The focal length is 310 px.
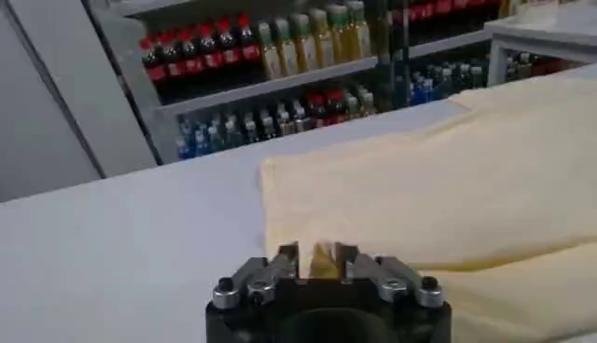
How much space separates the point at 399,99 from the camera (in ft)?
4.009

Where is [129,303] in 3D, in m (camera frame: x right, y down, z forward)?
(-0.146, 0.110, 0.261)

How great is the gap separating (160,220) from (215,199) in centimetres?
6.6

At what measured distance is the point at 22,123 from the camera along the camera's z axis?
167.3 cm

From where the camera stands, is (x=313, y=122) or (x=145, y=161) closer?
(x=313, y=122)

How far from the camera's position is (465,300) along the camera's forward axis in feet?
0.689

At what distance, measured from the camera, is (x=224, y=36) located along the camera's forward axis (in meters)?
1.117

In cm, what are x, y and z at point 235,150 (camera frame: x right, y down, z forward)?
(-10.4, -4.1, 50.0)

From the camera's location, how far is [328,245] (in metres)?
0.278

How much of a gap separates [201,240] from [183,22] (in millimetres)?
1302

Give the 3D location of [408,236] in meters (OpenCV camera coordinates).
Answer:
(0.095, 0.053, 0.269)

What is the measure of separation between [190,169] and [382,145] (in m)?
0.286

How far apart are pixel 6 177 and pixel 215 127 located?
1.487m

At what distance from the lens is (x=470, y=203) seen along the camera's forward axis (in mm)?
291

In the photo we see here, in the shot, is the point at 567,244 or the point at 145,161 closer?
the point at 567,244

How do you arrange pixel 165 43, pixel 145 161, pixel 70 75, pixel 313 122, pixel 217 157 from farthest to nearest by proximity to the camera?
pixel 145 161 > pixel 70 75 > pixel 313 122 > pixel 165 43 > pixel 217 157

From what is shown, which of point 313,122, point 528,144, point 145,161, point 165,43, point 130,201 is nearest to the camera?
point 528,144

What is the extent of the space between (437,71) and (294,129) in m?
0.662

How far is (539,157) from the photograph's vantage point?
13.07 inches

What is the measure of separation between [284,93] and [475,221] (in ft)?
4.055

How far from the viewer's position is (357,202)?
0.324 m

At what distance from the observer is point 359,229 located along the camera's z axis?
288 mm

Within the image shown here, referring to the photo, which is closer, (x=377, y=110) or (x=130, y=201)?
(x=130, y=201)
